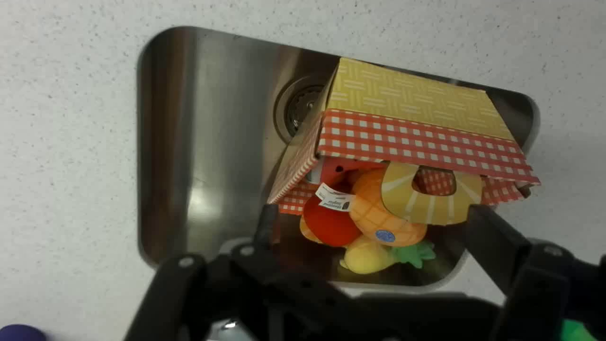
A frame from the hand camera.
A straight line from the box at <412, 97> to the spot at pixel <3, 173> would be 36.2 centimetres long.
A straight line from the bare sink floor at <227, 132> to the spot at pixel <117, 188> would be 11.7 centimetres long.
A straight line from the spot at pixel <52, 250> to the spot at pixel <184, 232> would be 12.8 centimetres long.
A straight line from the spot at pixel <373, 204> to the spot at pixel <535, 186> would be 19.2 centimetres long.
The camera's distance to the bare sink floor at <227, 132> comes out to 33.1 centimetres.
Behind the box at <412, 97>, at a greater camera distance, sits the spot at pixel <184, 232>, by 10.6 centimetres.
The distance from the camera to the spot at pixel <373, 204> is 36.4 centimetres.
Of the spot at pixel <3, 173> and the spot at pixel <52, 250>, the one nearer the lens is the spot at pixel <3, 173>.
